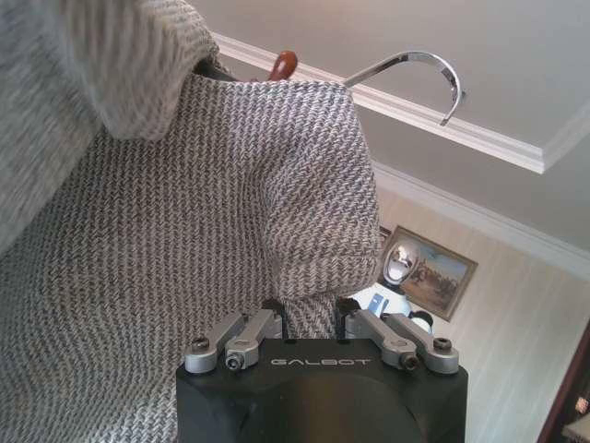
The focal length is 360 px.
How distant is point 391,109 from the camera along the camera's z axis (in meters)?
2.841

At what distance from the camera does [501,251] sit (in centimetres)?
334.6

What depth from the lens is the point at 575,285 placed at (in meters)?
3.143

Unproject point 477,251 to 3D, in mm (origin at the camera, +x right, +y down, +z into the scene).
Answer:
(1758, 258, 3391)

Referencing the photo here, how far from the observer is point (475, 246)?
3405 mm

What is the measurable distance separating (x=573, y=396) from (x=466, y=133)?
7.358 feet

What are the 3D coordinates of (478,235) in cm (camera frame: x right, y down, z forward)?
(179.3, 11.1, 342.5)

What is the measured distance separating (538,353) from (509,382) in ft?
1.162

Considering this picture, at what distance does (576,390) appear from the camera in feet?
9.314

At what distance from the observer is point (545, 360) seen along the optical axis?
3.038 meters

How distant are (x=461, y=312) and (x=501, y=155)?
147.3 centimetres

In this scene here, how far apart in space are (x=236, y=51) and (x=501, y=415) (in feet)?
12.854

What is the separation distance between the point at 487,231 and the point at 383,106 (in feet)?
5.288

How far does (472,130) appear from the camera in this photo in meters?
2.645

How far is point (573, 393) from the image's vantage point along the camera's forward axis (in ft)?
9.304

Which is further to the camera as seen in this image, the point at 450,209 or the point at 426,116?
the point at 450,209

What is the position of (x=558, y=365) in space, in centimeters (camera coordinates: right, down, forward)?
(225.0, 118.5, 301.0)

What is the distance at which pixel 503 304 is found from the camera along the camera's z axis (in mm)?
3223

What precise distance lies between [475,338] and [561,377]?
0.701 meters
